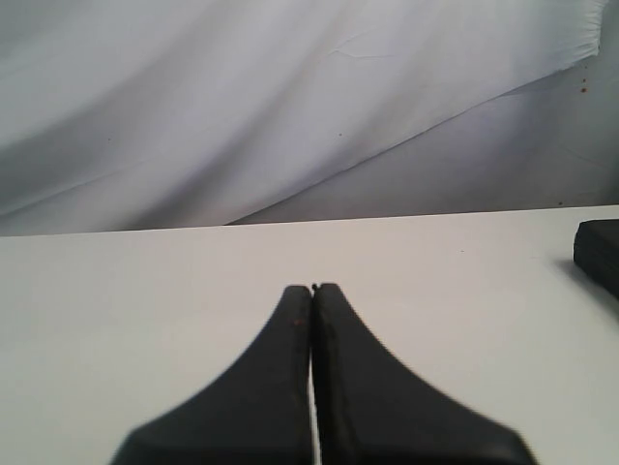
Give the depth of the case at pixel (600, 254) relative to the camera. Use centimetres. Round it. 54 centimetres.
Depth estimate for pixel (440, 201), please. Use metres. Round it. 1.06 metres.
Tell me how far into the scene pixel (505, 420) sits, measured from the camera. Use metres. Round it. 0.37 metres.
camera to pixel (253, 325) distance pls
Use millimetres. 487 millimetres.
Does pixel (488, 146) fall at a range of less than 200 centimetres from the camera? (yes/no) Yes.
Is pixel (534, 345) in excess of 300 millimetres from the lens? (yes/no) Yes.
